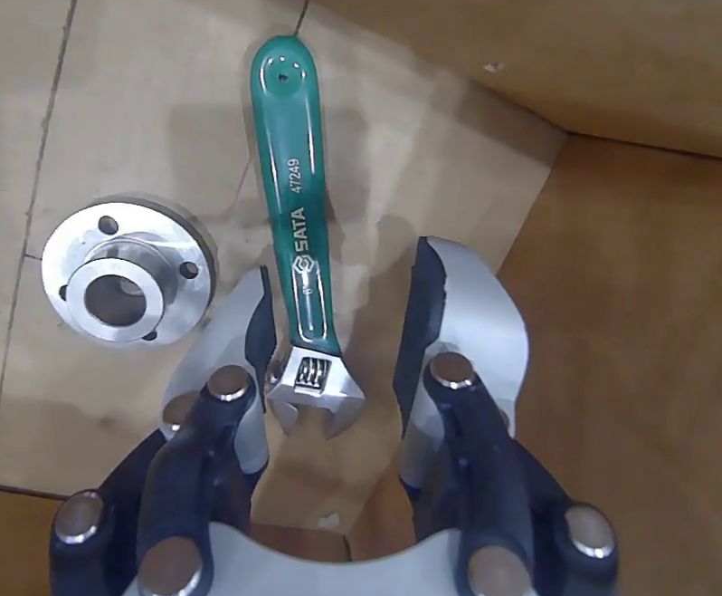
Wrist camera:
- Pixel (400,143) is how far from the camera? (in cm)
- 15.4 centimeters
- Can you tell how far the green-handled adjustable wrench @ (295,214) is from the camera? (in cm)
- 14.4 centimeters
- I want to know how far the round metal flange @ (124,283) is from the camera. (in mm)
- 143 millimeters
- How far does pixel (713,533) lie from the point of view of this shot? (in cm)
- 9.5 centimeters
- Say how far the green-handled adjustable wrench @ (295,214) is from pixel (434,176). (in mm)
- 56 millimeters
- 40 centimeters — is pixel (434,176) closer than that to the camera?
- yes
